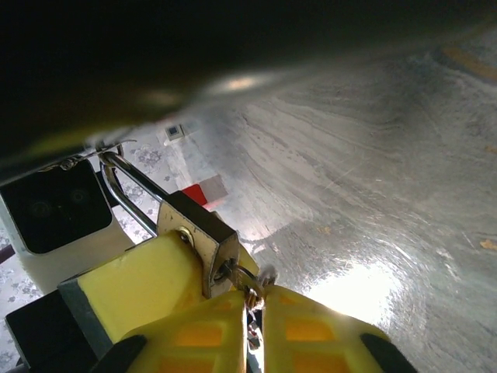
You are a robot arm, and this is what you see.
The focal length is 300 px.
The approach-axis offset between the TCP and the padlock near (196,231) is 0.6 centimetres.
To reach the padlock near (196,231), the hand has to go left.
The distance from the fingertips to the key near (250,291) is 1.0 centimetres.
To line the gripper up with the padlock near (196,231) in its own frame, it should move 1.7 centimetres left and 2.2 centimetres up.
